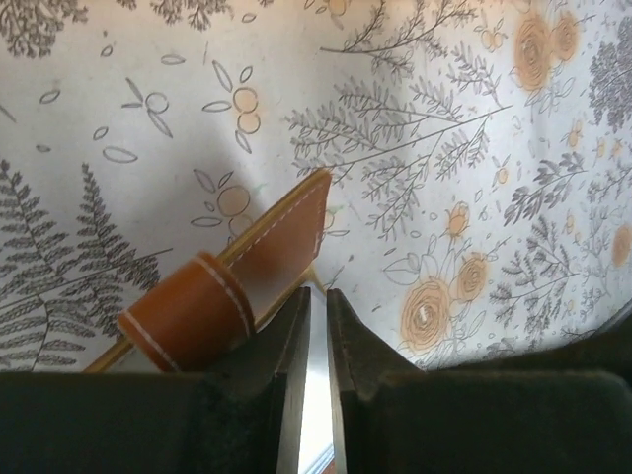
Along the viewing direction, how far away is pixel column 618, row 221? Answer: ~36.2 cm
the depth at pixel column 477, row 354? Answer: ~26.3 cm
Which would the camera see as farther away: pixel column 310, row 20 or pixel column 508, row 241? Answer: Pixel column 508, row 241
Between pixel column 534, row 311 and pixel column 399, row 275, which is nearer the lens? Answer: Pixel column 399, row 275
